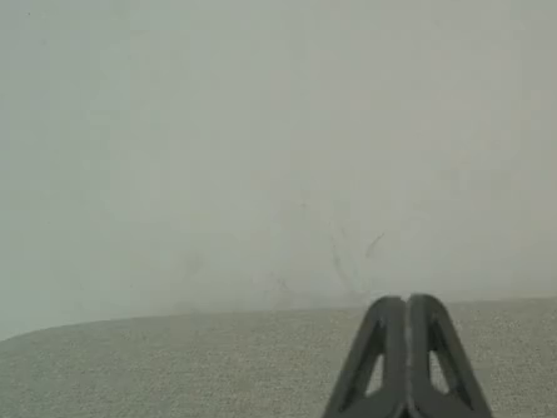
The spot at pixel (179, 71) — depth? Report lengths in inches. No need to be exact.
22 inches
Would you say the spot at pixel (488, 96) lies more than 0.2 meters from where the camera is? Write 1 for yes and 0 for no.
1
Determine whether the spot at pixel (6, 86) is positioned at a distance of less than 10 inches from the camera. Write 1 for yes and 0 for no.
0
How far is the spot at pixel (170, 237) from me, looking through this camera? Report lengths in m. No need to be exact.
0.64 meters
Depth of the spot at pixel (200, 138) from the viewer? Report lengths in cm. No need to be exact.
59 centimeters
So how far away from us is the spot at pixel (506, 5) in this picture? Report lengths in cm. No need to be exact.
47 centimeters
